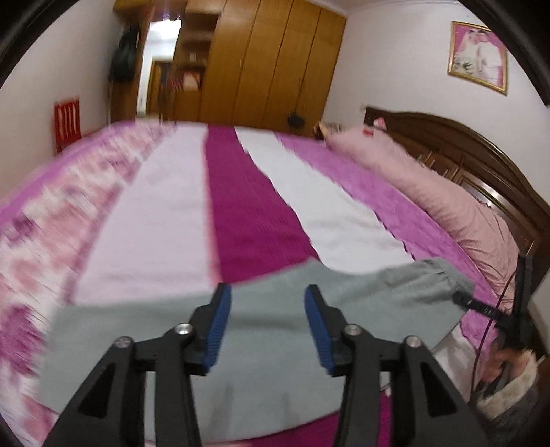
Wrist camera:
Give the pixel coordinates of the bed. Write "skip" for anything that's not in the picture.
Answer:
column 154, row 220
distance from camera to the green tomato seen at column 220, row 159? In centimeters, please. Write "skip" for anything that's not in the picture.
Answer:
skip
What's the distance between the point at column 374, row 320 and the point at column 317, row 157? In centimeters, please.
Answer:
95.3
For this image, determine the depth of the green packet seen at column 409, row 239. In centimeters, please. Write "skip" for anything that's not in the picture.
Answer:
skip
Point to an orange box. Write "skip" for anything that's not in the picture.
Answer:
skip
Give the pixel coordinates of a wardrobe. Write "skip" for anything that's not in the picture.
Answer:
column 264, row 62
